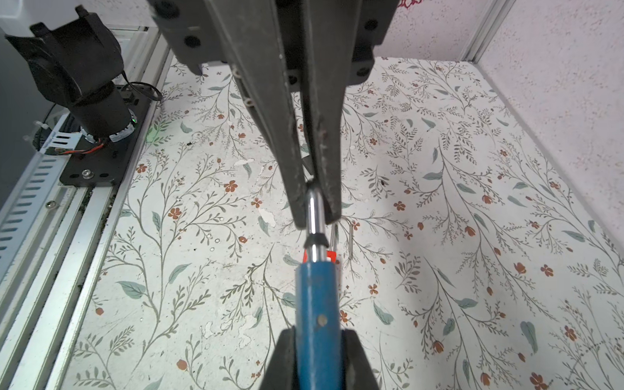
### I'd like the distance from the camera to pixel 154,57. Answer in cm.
Maybe 52.8cm.

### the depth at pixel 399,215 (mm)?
It's about 376mm away.

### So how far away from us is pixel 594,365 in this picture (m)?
Close to 0.286m.

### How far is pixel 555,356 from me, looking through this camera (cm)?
I'd say 28.8cm.

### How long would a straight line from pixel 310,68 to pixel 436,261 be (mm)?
The distance is about 326mm.

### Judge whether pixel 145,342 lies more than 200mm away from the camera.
Yes.

